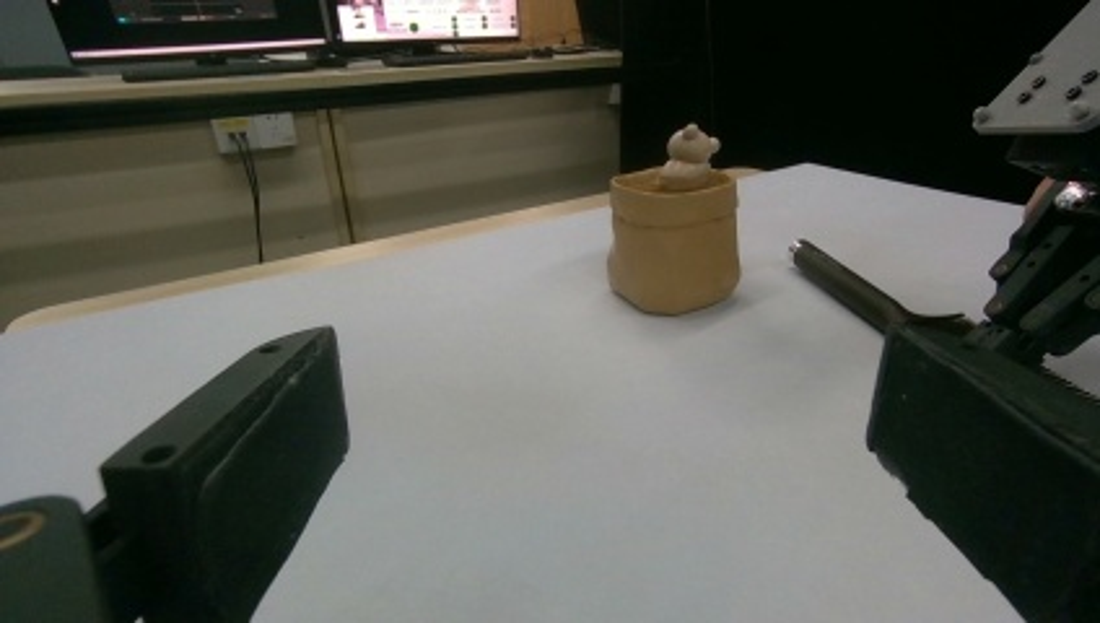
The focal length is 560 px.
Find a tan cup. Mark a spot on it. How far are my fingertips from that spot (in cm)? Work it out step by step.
Where the fingertips would meet: pixel (602, 344), depth ≈ 11.2 cm
Tan cup: pixel (673, 263), depth ≈ 32.8 cm
Ahead = object depth - fingertip depth = 32.8 - 11.2 = 21.6 cm
Right of the fingertips ≈ 6.2 cm
Down from the fingertips ≈ -3.5 cm
Distance = √(ahead² + right² + down²) = √(21.6² + 6.2² + (-3.5)²) = 22.7 cm
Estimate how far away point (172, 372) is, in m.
0.303
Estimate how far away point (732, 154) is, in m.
1.317
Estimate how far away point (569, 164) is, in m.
1.737
